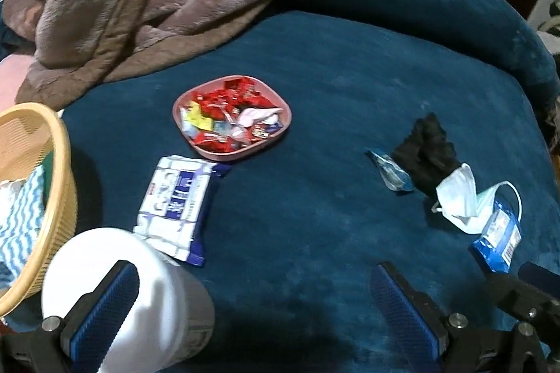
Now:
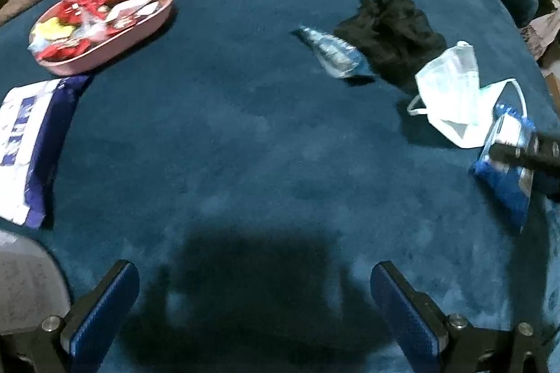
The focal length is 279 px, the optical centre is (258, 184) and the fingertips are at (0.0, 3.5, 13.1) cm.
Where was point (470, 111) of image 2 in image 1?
[471, 209]
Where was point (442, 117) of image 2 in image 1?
[452, 213]
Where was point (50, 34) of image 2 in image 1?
[197, 122]
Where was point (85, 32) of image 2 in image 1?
[227, 130]
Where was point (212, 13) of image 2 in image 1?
[310, 128]
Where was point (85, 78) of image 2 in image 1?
[228, 167]
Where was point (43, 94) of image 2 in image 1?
[201, 174]
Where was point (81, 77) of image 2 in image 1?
[225, 165]
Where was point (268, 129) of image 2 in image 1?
[349, 222]
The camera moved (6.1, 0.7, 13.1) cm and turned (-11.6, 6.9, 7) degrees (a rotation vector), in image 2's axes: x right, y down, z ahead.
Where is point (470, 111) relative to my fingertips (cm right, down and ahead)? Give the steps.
Match in image 1: (471, 209)
Lens distortion: too large to triangulate
Depth by eye ~ 16.3 cm
Right of the camera ~ 16.3 cm
Down from the camera ~ -5.6 cm
Offset = (right, down, depth) - fingertips = (16.3, -5.6, 16.3) - (0.0, 3.5, 13.1) = (16.3, -9.1, 3.2) cm
Is that point where the fingertips would close? no
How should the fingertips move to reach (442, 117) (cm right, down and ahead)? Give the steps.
Match in image 1: (452, 213)
Lens distortion: too large to triangulate
Depth by eye ~ 16.0 cm
Right of the camera ~ 12.9 cm
Down from the camera ~ -4.7 cm
Offset = (right, down, depth) - fingertips = (12.9, -4.7, 16.0) - (0.0, 3.5, 13.1) = (12.9, -8.2, 2.9) cm
Is that point where the fingertips would close? no
